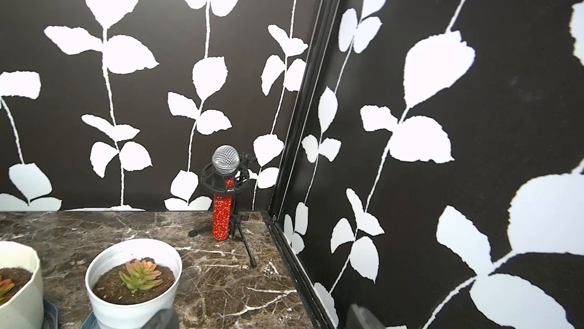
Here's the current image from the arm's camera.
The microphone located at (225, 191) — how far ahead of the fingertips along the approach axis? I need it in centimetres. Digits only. 33.7
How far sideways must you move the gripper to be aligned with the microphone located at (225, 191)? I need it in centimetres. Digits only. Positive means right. -6.9
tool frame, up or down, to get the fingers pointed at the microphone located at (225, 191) down
